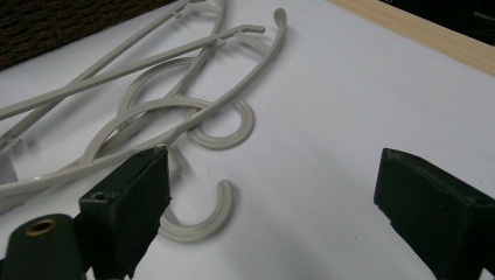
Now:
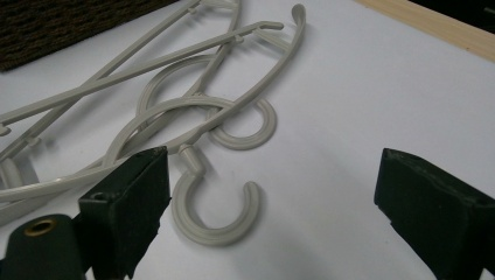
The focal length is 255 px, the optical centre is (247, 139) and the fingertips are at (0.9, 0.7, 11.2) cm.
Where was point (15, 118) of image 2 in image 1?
out of view
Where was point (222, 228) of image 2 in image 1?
[195, 225]
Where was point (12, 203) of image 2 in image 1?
out of view
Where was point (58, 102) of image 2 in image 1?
[43, 101]
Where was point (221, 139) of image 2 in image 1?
[199, 139]
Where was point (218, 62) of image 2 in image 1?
[200, 64]
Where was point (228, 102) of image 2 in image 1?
[207, 103]
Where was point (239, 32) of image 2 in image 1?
[221, 35]
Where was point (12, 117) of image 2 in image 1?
out of view
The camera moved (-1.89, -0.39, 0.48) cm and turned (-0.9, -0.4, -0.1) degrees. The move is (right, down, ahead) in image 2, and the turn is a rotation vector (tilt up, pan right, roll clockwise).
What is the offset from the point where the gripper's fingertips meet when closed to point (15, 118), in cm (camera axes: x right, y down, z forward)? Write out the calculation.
Match in image 1: out of view, so can't triangulate
Depth by eye ~ 20.9 cm
Right of the camera ~ -19.2 cm
Down from the camera ~ -1.8 cm
Offset = (right, down, depth) - fingertips = (-19.2, -1.8, 20.9) - (0.9, 0.7, 11.2) = (-20.1, -2.5, 9.7) cm
Is that point where the fingertips would close? no
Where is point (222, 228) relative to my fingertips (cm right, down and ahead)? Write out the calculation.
Match in image 1: (195, 225)
Lens distortion: small
With the camera's turn undone = (195, 225) rotated by (0.9, 0.4, 0.1) degrees = (197, 220)
Disparity in x = 197 - 222 = -25 px
Pixels from centre = 197 - 247 = -50 px
Depth = (focal length * move right - pixels from centre * move ahead) / disparity = (255 * (-1.89) - (-50) * 0.48) / (-25) = (-481.95 - (-24)) / (-25) = -457.95 / (-25) = 18.3 cm
Right of the camera = (x - centre x) * depth / focal length = (222 - 247) * 18.3 / 255 = -1.8 cm
Down from the camera = (y - centre y) * depth / focal length = (228 - 139) * 18.3 / 255 = 6.4 cm
Offset = (right, down, depth) - fingertips = (-1.8, 6.4, 18.3) - (0.9, 0.7, 11.2) = (-2.7, 5.7, 7.1) cm
Is that point where the fingertips would close? no
